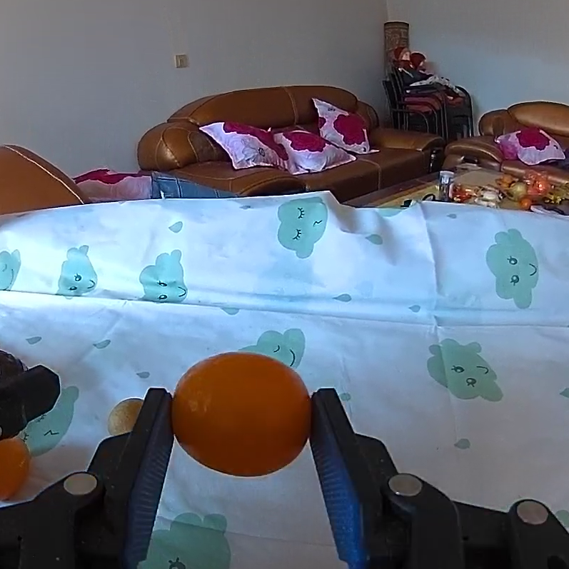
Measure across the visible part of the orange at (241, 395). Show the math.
True size ≈ 3.4 cm
Opposite edges: (241, 351), (241, 477)
Size in pixels = 477 - 351 = 126 px
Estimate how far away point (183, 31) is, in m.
2.47
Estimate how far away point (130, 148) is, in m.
2.48
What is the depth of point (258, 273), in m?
0.35
